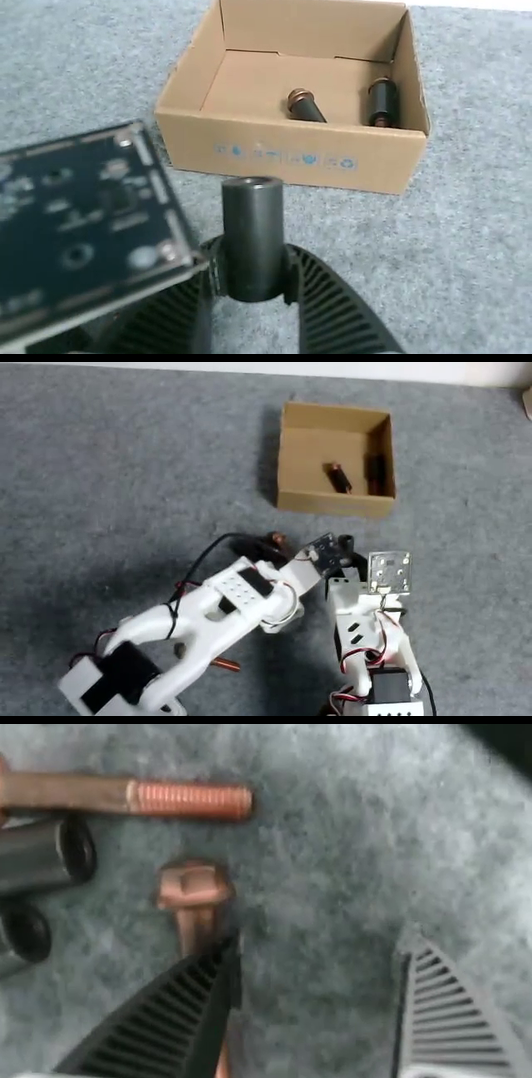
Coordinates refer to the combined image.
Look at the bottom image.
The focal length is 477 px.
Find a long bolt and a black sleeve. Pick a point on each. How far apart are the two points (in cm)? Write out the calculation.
Long bolt: at (89, 795), depth: about 11.3 cm
Black sleeve: at (15, 859), depth: about 11.2 cm
Gap across the image: about 2.3 cm
Depth gap = 11.3 - 11.2 = 0.1 cm
Total distance = sqrt(gap across the image^2 + depth gap^2) = sqrt(2.3^2 + 0.1^2) = 2.3 cm
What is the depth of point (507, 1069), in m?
0.075
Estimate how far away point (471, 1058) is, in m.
0.077
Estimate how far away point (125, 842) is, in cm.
12.3
